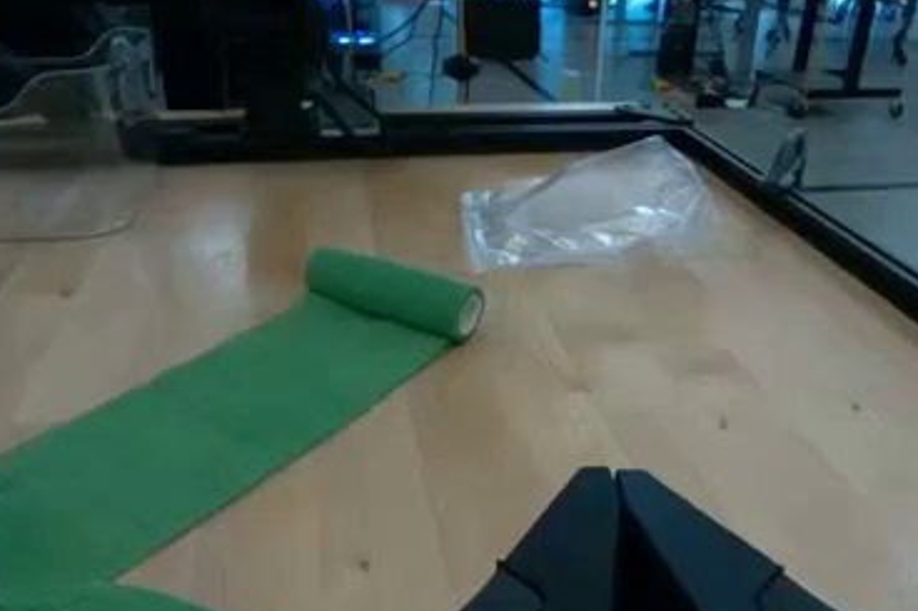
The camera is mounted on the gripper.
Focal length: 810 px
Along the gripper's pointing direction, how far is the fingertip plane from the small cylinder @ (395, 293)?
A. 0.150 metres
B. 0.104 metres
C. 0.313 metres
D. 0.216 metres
C
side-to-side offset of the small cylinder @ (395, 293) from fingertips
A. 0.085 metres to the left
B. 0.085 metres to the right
A
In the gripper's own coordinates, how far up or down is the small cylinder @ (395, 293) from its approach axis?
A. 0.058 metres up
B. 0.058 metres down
B
